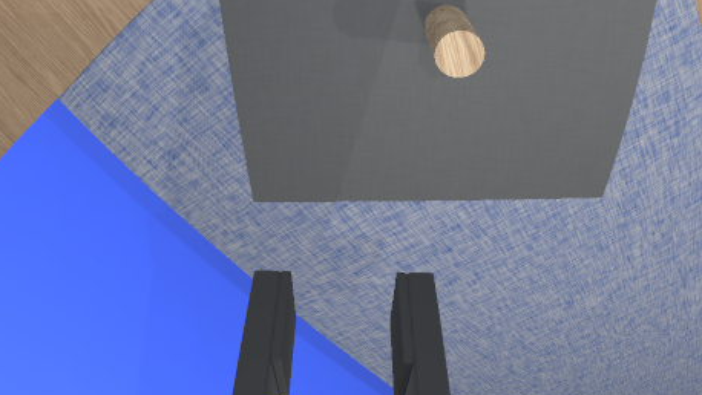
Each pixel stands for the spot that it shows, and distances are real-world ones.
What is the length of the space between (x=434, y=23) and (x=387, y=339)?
0.450 metres

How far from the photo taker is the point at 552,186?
1.549ft

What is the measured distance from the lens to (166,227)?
71.1cm

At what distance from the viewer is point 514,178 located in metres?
0.467

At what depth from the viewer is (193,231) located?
0.762 meters

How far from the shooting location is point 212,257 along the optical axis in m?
0.773

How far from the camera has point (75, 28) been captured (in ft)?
3.138

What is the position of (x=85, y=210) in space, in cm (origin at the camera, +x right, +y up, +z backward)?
(-36.1, -2.1, -58.4)

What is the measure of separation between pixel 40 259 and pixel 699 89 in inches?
29.87

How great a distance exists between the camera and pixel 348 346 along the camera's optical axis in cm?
66.3

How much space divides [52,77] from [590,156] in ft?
3.929

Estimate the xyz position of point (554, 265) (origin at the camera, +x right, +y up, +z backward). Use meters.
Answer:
(0.249, -0.085, -0.550)

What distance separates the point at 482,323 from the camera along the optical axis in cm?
62.5
